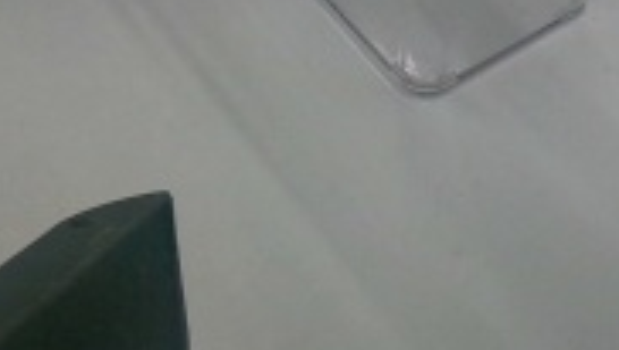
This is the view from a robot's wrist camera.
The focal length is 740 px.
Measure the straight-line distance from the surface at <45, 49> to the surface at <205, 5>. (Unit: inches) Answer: 1.5 inches
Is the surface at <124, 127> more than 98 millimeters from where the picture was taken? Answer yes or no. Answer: yes
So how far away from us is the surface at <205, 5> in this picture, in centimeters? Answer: The surface at <205, 5> sits about 19.4 centimeters away.
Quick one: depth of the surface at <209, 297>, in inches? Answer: The camera is 6.1 inches from the surface at <209, 297>.
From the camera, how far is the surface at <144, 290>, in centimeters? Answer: It's roughly 8.7 centimeters from the lens.
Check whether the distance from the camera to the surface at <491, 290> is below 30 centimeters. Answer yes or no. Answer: yes
